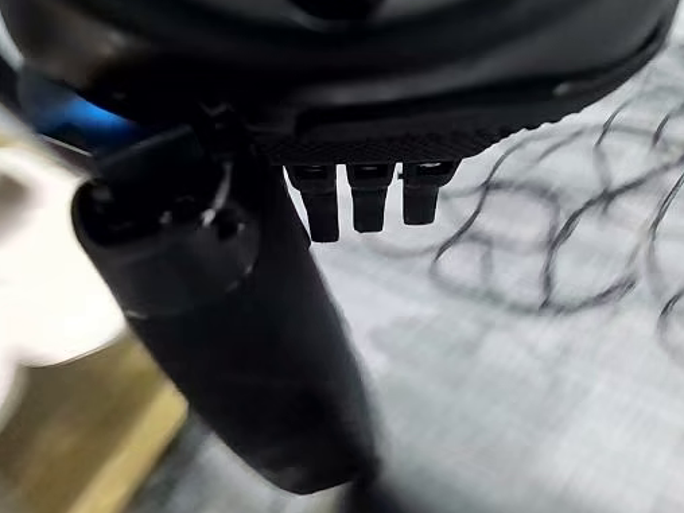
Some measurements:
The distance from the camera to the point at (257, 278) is 64 millimetres.
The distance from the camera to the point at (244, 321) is 65 millimetres.
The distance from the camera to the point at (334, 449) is 86 millimetres.
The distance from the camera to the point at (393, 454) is 420 millimetres.
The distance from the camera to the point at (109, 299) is 229 millimetres.
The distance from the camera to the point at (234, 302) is 63 millimetres.
